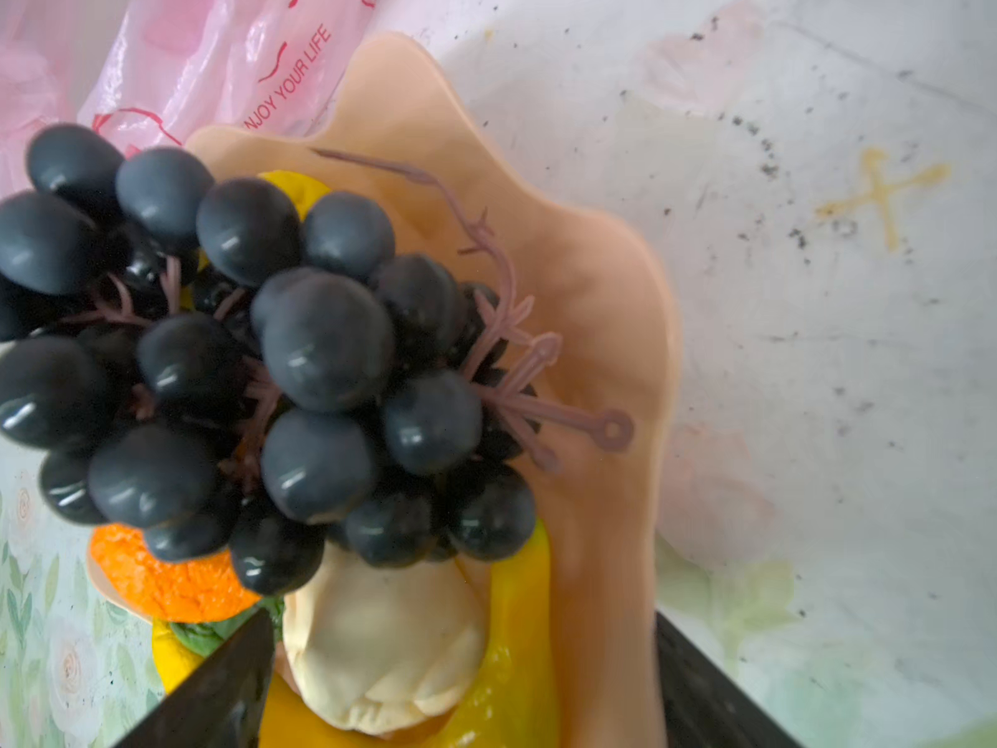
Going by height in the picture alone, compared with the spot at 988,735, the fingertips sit higher.
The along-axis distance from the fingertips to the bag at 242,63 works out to 16.2 centimeters.
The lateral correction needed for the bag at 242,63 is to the left.
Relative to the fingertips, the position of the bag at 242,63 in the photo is higher.
